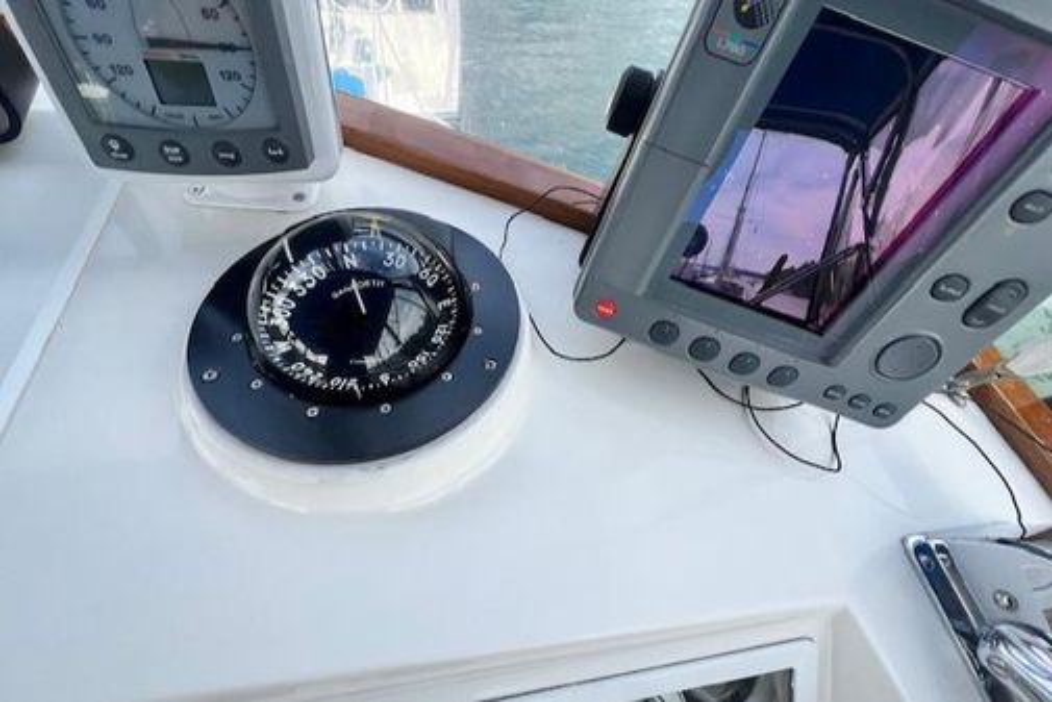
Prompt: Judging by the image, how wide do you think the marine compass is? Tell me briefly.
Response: The marine compass: about 151 mm.

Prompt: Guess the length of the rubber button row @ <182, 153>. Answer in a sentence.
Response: That's around 88 mm.

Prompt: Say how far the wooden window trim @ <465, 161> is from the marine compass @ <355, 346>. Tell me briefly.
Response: Close to 162 mm.

